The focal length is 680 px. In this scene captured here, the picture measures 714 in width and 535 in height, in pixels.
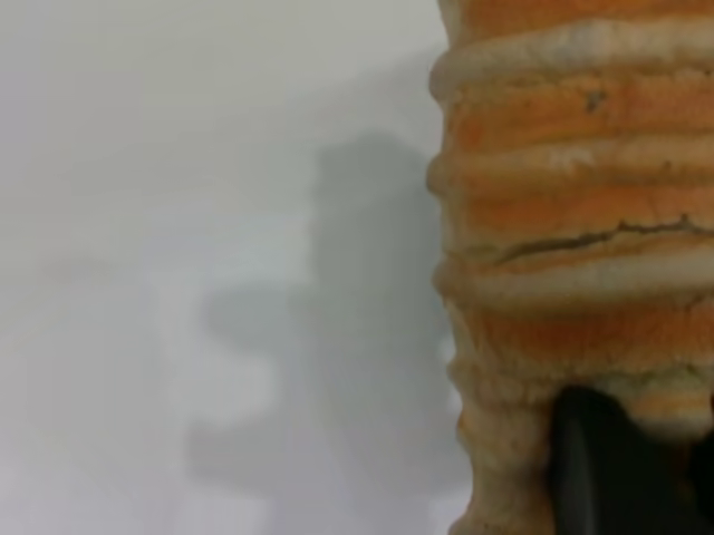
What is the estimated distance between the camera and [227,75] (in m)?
0.339

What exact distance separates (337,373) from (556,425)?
215 millimetres

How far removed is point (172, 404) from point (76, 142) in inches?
5.23

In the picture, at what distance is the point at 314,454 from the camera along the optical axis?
320 mm

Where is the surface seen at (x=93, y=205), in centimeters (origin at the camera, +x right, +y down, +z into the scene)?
(-12.8, -3.3, 32.5)

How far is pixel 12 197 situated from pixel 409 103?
0.195 metres

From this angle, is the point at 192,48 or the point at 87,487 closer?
the point at 87,487

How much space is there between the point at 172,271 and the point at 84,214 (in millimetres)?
49

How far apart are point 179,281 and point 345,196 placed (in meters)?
0.090

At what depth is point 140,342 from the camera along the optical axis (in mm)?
320

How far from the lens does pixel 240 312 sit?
1.068 ft

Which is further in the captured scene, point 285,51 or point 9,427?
point 285,51

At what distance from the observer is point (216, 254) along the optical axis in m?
0.328

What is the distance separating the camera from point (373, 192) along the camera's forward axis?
0.338 metres

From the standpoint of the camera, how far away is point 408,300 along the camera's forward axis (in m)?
0.333

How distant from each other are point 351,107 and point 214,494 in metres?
0.197

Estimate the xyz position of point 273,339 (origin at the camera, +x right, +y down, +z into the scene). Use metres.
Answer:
(-0.043, 0.030, 0.326)

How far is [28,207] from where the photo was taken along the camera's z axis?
32.2 centimetres

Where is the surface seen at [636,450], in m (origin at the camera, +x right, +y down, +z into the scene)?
(0.040, 0.026, 0.102)

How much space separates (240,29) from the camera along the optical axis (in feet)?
1.123
